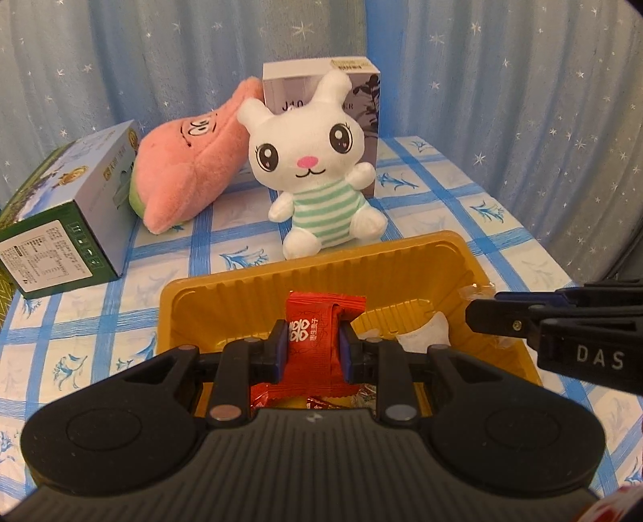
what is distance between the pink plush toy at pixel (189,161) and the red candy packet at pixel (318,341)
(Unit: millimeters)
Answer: About 295 millimeters apart.
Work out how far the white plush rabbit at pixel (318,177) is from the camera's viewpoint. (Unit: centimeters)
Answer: About 28.9 centimeters from the camera.
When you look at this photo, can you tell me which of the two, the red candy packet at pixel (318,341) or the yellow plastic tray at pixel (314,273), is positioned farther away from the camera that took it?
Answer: The farther one is the yellow plastic tray.
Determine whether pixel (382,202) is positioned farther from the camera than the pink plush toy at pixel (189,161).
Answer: Yes.
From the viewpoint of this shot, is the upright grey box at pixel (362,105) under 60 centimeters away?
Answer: Yes.
